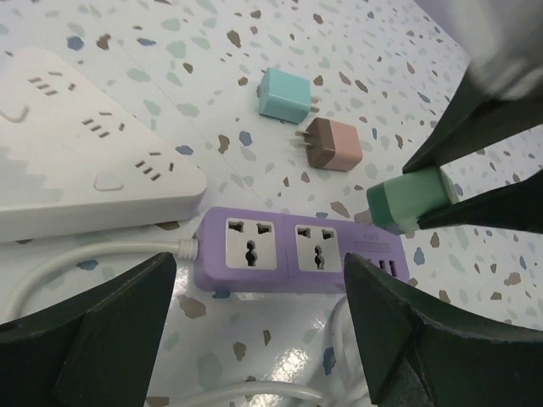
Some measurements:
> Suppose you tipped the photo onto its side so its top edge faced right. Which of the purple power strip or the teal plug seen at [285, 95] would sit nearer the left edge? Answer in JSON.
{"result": "the purple power strip"}
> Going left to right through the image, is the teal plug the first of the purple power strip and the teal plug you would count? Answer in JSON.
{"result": "yes"}
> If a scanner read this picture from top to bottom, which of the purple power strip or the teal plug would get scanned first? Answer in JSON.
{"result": "the teal plug"}
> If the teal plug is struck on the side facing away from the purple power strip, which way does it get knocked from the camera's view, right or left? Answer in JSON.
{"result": "right"}
